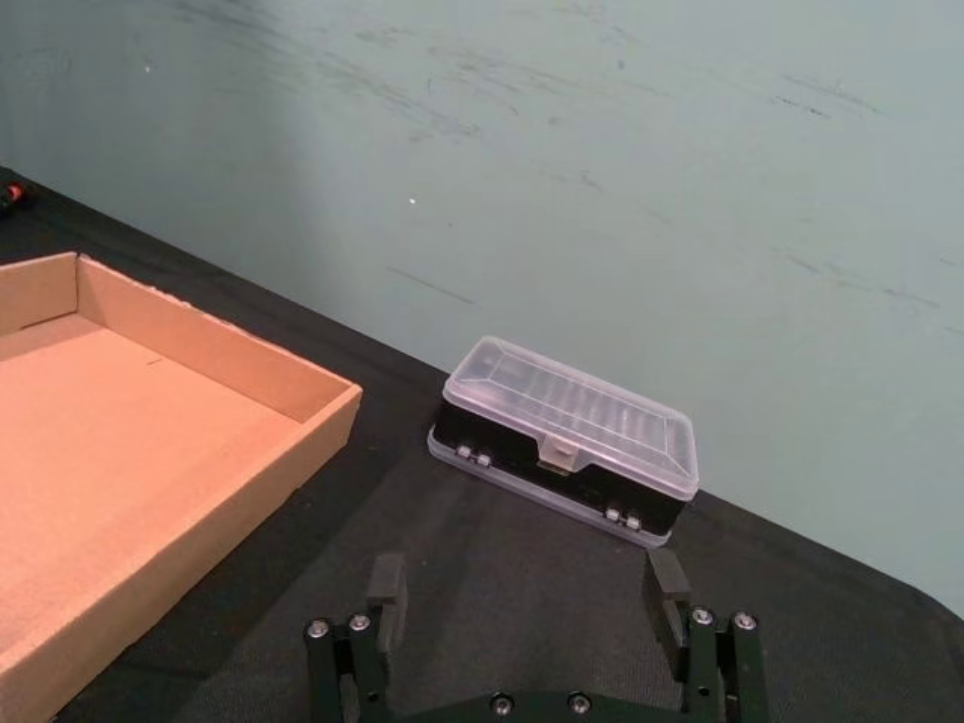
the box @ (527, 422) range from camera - 0.34m
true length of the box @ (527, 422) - 0.15m
